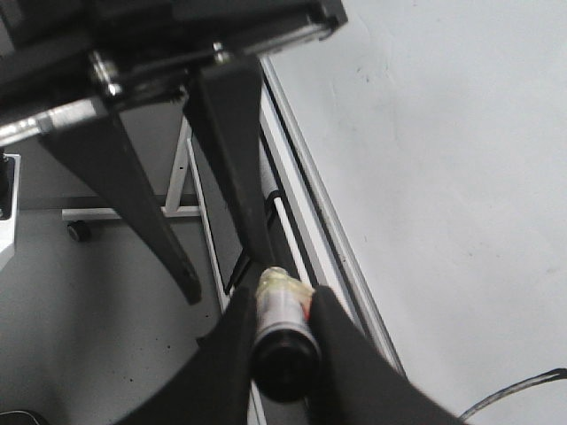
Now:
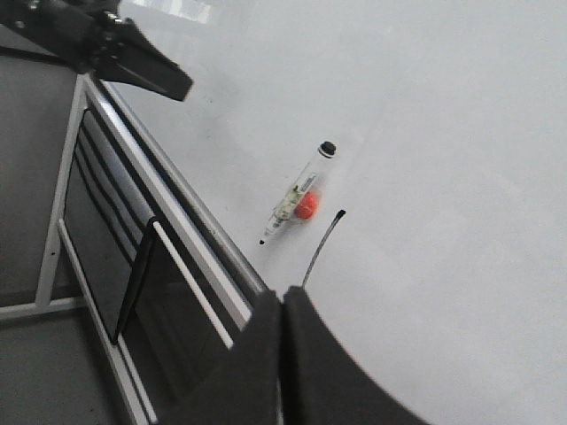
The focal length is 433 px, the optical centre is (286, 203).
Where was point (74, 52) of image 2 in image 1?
moved
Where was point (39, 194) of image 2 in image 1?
[169, 110]
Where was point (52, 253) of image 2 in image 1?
[181, 167]
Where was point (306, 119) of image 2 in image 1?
[529, 182]
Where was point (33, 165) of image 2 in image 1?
hidden
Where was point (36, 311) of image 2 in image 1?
[167, 214]
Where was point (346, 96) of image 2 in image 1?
out of view
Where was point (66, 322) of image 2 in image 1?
[192, 226]
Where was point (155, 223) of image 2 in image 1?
[276, 199]
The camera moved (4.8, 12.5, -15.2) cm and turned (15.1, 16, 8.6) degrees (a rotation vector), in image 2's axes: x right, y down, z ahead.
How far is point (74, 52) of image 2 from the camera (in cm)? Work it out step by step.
Match in image 1: it moved, so can't triangulate
Estimated depth ~ 33.1 cm
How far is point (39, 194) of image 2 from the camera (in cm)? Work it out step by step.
Match in image 1: (169, 110)
Lens distortion: small
Corrected for the turn = (169, 110) rotated by (-15.1, -16, -8.6) degrees = (22, 252)
Parallax in y = 252 - 194 = 58 px
Pixels from centre = 252 - 203 = 49 px
Depth = (focal length * move down - pixels from centre * move ahead) / parallax = (433 * 12.5 - 49 * (-15.2)) / 58 = (5412.5 - (-744.8)) / 58 = 6157.3 / 58 = 106.2 cm
